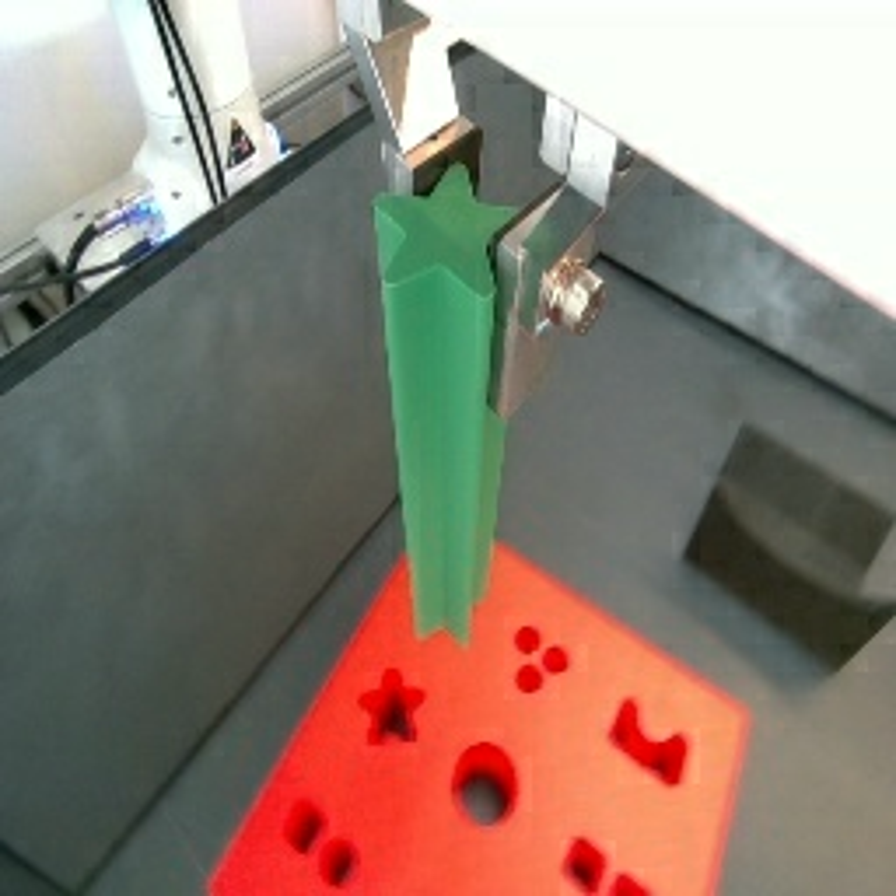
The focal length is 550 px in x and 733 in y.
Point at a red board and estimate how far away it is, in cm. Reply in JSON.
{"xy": [593, 761], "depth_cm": 32.4}
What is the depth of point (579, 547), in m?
0.453
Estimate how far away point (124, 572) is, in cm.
35.4
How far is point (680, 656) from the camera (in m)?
0.406
